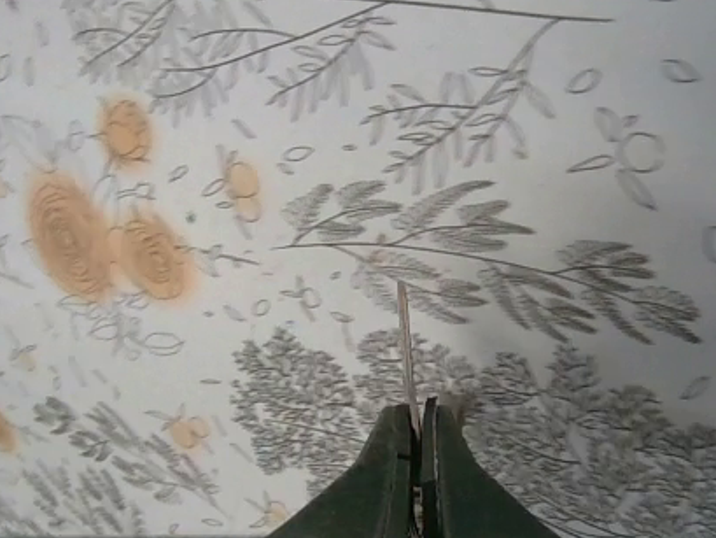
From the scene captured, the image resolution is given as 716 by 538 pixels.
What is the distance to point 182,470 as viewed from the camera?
26.0 centimetres

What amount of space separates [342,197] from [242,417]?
0.301 ft

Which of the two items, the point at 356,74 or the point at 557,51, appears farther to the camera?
the point at 356,74

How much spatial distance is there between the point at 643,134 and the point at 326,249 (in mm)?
86

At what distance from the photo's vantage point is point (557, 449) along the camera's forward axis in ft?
0.538

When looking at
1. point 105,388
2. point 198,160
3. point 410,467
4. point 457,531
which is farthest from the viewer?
point 105,388

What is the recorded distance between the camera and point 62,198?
24.3cm

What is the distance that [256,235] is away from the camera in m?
0.197

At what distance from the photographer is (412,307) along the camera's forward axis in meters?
0.175

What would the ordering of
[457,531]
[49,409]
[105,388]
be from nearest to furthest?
1. [457,531]
2. [105,388]
3. [49,409]

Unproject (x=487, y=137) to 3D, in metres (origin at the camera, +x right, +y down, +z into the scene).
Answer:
(0.028, -0.028, 0.149)

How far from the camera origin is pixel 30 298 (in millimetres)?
276

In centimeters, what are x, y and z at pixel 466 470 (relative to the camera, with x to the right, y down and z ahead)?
(1.6, 3.0, 10.0)

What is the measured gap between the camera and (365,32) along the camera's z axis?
15.8 cm

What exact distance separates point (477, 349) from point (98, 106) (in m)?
0.134

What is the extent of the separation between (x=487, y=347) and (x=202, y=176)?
9.5 cm

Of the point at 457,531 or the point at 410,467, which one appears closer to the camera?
the point at 457,531

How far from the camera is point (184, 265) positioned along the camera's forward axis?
0.219 m

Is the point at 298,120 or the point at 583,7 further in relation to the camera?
the point at 298,120

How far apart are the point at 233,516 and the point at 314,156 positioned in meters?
0.145

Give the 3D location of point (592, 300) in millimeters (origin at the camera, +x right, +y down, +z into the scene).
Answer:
(51, 7, 147)

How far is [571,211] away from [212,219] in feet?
0.349

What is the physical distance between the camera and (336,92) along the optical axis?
0.549 ft
